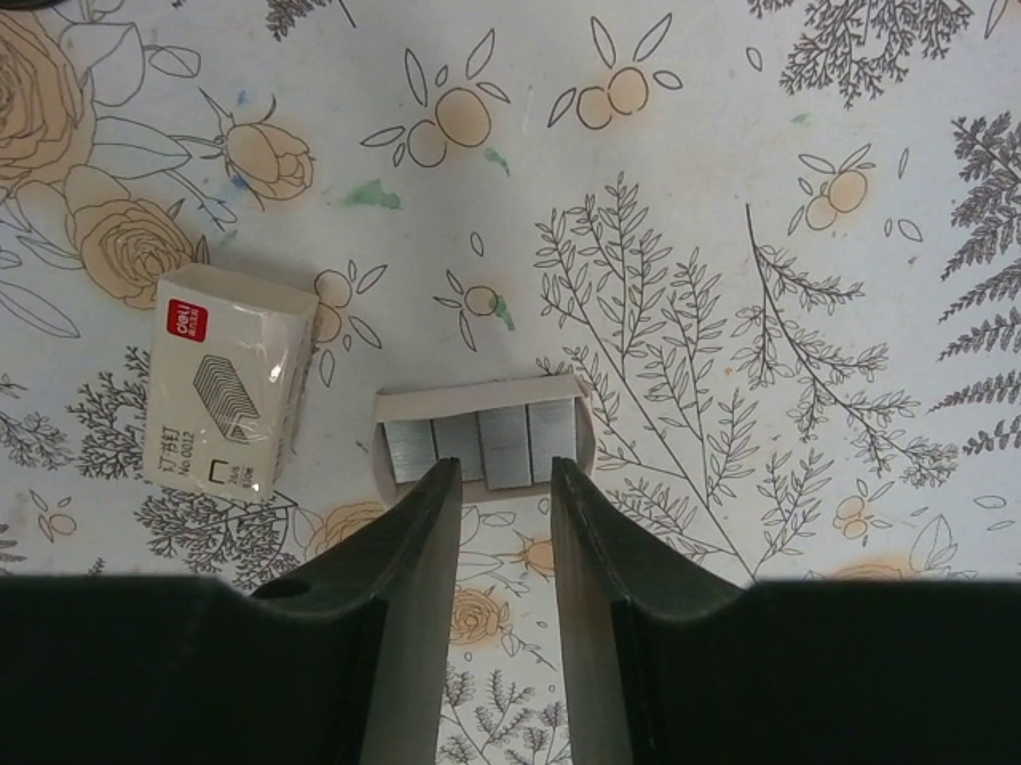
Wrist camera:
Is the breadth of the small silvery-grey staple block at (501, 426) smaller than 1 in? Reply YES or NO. YES
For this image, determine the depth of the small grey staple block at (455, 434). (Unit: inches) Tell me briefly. It's roughly 6.6 in from the lens.
